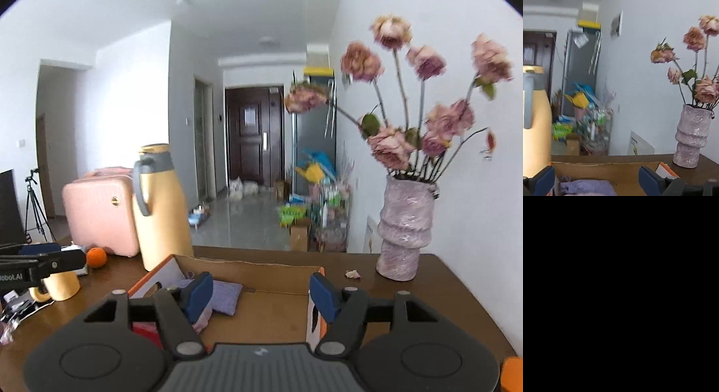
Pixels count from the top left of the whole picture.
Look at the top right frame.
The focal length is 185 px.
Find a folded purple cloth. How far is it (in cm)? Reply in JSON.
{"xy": [588, 185], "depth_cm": 42.2}
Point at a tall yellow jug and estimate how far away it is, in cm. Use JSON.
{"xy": [527, 123], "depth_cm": 41.5}
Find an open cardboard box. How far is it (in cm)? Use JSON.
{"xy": [606, 167], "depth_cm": 49.2}
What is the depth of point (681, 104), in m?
1.018
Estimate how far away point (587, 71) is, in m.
2.977
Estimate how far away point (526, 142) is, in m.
0.440
